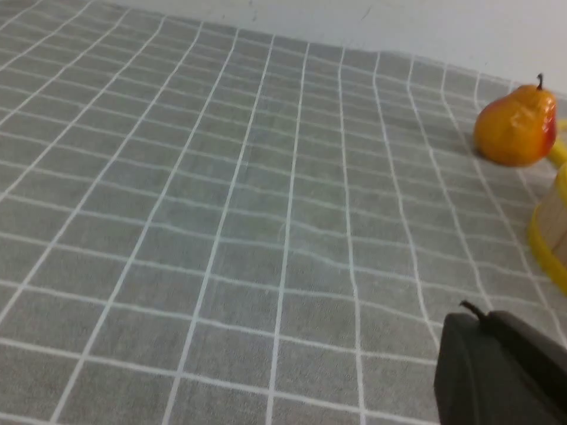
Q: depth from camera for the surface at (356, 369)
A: Approximately 0.293 metres
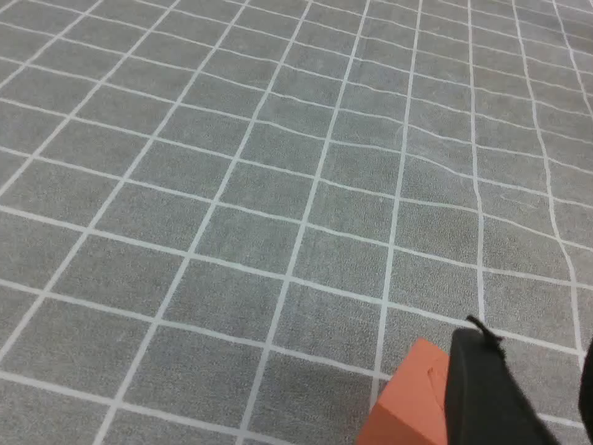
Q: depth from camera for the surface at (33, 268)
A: Approximately 0.240 metres
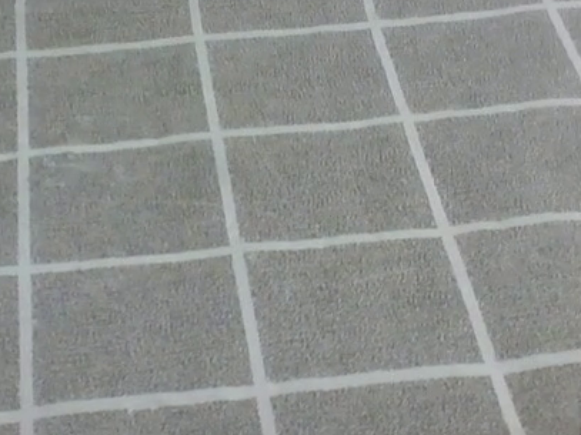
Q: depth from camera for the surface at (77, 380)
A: Approximately 0.270 metres
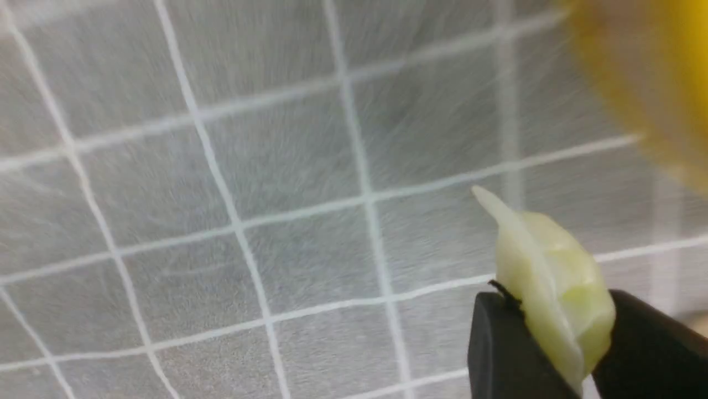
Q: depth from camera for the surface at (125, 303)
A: Approximately 0.185 metres
